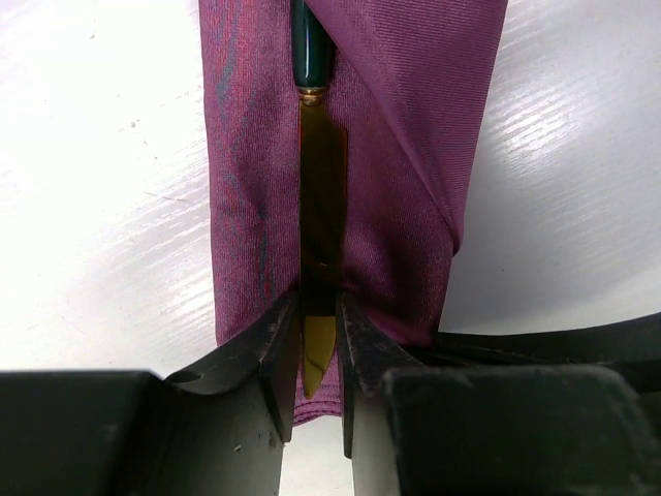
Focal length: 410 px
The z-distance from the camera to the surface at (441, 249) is 0.136 m.
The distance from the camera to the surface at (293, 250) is 0.136 m.
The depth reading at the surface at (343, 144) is 0.123 m.
